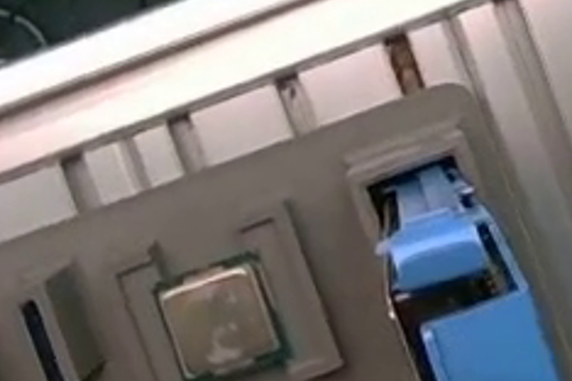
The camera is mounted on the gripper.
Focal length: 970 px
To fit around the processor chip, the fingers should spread 34 millimetres.
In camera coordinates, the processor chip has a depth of 313 millimetres.
